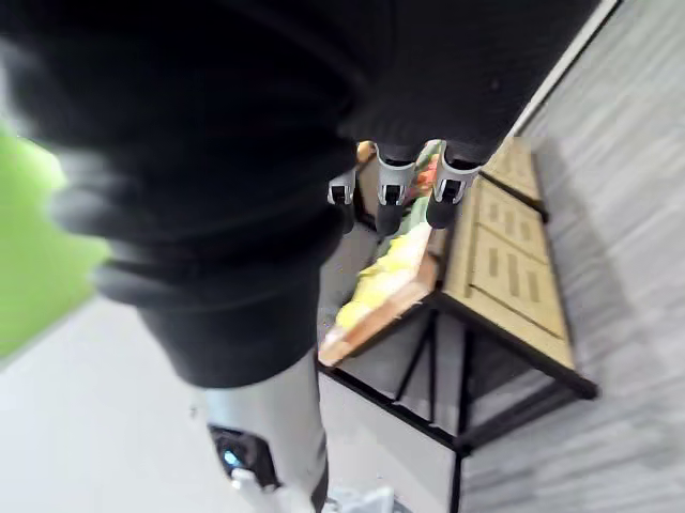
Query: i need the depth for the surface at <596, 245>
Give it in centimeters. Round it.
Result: 99 centimeters
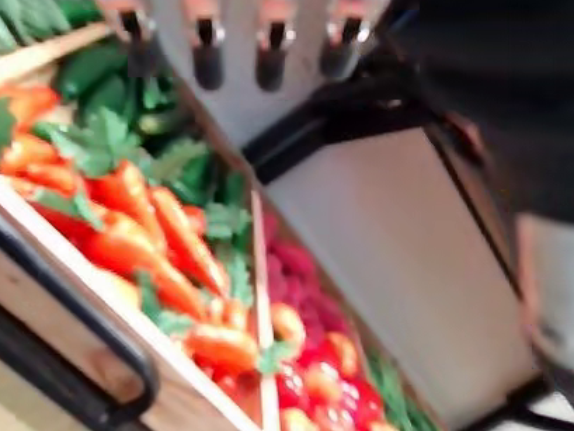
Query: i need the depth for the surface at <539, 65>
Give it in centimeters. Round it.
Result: 7 centimeters
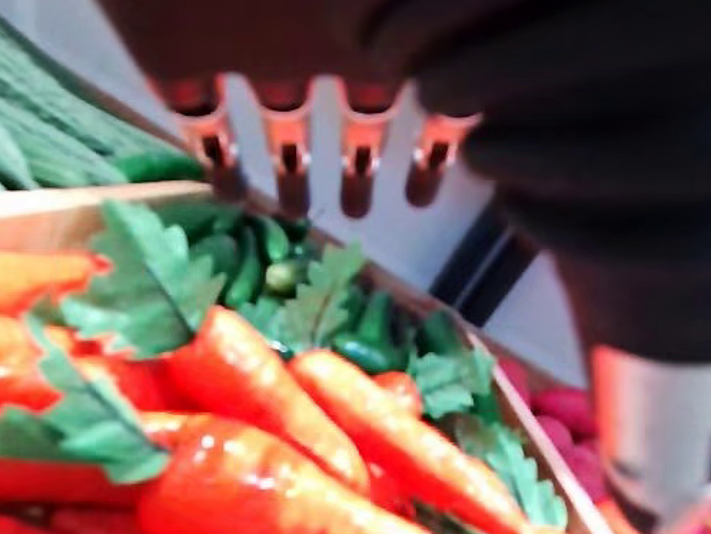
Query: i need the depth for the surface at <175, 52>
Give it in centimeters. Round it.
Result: 7 centimeters
